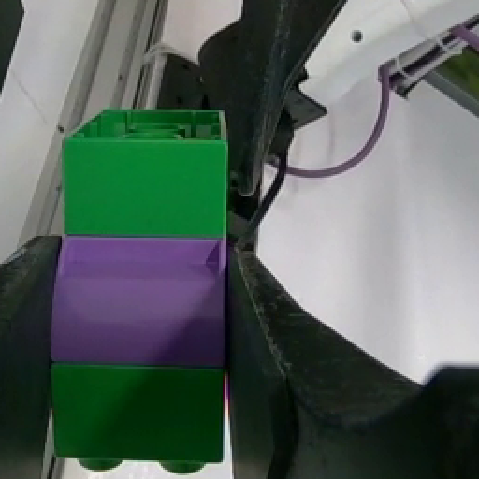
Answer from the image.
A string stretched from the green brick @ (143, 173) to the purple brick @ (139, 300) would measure 2.5 centimeters.
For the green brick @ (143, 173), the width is 3.1 centimeters.
